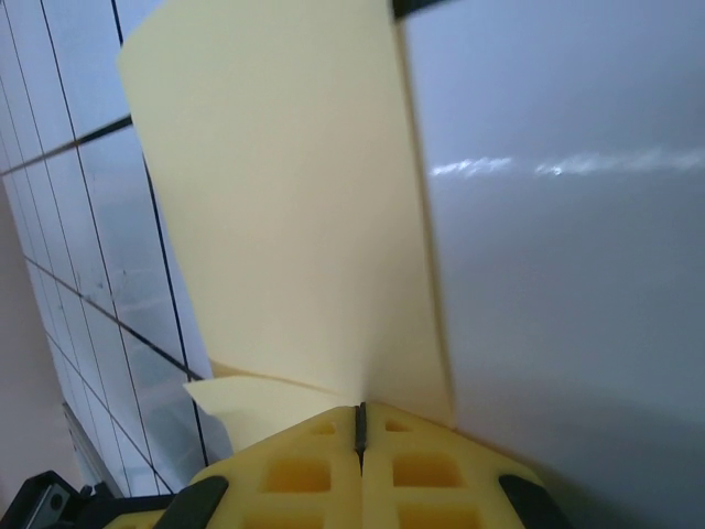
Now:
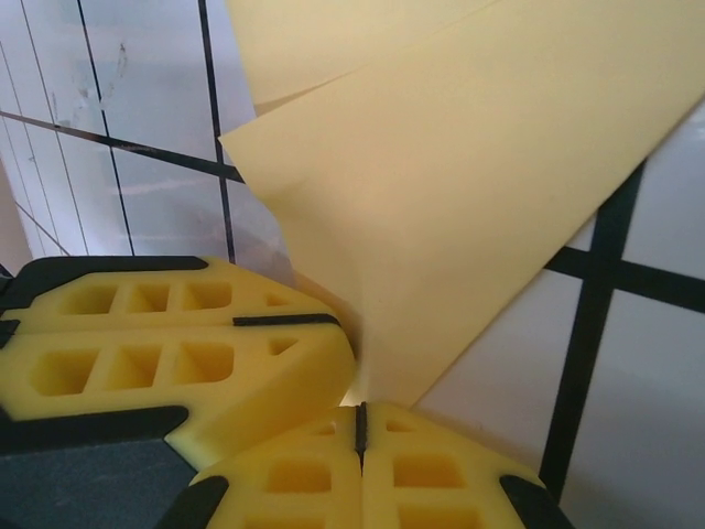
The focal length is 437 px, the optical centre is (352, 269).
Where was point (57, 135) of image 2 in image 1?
[81, 300]
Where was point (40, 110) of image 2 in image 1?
[68, 278]
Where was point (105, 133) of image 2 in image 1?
[115, 316]
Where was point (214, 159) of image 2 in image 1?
[184, 364]
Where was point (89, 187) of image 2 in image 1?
[105, 346]
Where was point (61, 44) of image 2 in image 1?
[84, 248]
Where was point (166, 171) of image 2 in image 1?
[157, 358]
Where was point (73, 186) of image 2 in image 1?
[92, 340]
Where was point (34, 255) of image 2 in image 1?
[60, 377]
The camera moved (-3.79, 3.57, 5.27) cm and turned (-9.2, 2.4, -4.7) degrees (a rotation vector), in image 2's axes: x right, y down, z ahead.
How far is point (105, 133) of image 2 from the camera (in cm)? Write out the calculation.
Match in image 1: (115, 316)
Lens distortion: small
Corrected for the turn = (115, 316) rotated by (9.2, -2.4, 4.7) degrees = (91, 225)
Parallax in y = 225 - 133 = 92 px
Pixels from centre = 225 - 269 = -44 px
Depth = (focal length * move down - pixels from centre * move ahead) / parallax = (437 * 3.57 - (-44) * 5.27) / 92 = (1560.09 - (-231.88)) / 92 = 1791.97 / 92 = 19.5 cm
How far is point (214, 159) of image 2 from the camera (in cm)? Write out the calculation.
Match in image 1: (184, 364)
Lens distortion: small
Corrected for the turn = (184, 364) rotated by (9.2, -2.4, 4.7) degrees = (162, 279)
Parallax in y = 279 - 159 = 120 px
Pixels from centre = 279 - 269 = 10 px
Depth = (focal length * move down - pixels from centre * move ahead) / parallax = (437 * 3.57 - 10 * 5.27) / 120 = (1560.09 - 52.7) / 120 = 1507.39 / 120 = 12.6 cm
